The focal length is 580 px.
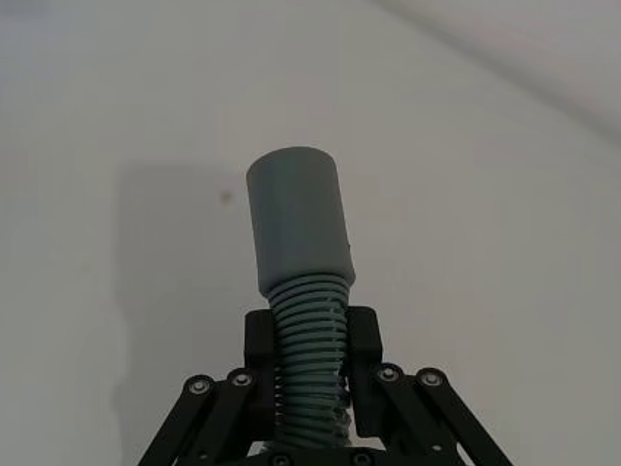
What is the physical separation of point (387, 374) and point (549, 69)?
229 millimetres

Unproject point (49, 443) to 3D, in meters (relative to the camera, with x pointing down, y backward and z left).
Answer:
(0.069, -0.180, 0.085)

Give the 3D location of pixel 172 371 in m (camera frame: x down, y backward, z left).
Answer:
(0.049, -0.198, 0.049)

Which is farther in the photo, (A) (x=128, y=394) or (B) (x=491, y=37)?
(B) (x=491, y=37)

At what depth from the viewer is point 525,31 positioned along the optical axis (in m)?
0.323

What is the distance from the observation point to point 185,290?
0.213 meters

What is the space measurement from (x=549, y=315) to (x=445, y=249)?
5.0 centimetres

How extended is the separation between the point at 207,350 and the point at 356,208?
87 millimetres

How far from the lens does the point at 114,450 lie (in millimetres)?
183

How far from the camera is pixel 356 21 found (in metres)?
0.307

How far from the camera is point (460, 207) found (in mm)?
255

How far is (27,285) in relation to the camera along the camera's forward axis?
0.202 metres

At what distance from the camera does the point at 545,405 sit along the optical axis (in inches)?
8.65

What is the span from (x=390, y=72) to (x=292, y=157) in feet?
0.445

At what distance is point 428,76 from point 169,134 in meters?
0.133

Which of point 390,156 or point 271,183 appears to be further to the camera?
point 390,156

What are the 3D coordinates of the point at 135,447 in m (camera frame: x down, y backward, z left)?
(0.071, -0.183, 0.058)

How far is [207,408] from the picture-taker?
0.144 meters

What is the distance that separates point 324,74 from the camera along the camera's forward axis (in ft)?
0.926

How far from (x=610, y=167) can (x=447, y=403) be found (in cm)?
19.2
